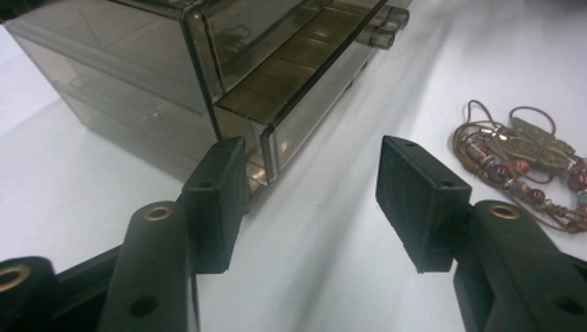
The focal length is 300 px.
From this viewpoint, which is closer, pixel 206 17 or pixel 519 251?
pixel 519 251

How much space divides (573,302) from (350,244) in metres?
0.101

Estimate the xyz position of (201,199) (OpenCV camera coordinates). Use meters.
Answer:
(-0.023, 0.008, 0.074)

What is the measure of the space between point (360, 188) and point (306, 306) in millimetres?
68

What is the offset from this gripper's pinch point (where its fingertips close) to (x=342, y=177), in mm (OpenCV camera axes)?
(18, -1, 58)

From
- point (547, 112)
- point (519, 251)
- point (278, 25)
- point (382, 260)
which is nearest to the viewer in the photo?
point (519, 251)

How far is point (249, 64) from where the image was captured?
4.31 inches

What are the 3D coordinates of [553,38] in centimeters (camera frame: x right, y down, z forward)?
(22.4, -11.1, 25.7)

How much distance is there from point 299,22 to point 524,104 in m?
0.174

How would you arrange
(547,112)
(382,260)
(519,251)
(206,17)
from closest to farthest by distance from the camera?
(519,251) < (206,17) < (382,260) < (547,112)

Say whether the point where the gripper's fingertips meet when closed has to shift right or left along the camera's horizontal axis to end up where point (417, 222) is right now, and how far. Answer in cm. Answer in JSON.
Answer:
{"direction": "right", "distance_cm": 2.4}

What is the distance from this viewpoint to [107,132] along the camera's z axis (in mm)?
181

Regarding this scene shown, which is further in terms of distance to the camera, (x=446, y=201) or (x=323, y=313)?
(x=323, y=313)

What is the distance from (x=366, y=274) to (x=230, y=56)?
10.9 cm

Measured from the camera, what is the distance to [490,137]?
0.177m

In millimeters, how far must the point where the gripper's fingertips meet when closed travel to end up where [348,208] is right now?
52

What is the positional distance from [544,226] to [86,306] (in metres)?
0.191

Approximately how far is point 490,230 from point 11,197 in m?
0.227

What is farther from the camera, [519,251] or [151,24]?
[151,24]

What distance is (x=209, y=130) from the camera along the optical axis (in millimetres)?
105

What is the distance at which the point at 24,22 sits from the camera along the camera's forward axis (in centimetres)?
13.5

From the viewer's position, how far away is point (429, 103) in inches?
8.21

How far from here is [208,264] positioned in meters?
0.080

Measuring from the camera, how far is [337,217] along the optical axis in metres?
0.156

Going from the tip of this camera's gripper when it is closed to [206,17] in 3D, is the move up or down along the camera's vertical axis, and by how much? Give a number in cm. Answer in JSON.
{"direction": "up", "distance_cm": 4.8}

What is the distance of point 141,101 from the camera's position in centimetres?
12.4

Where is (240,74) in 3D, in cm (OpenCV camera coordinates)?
(-1.9, -3.3, 10.7)
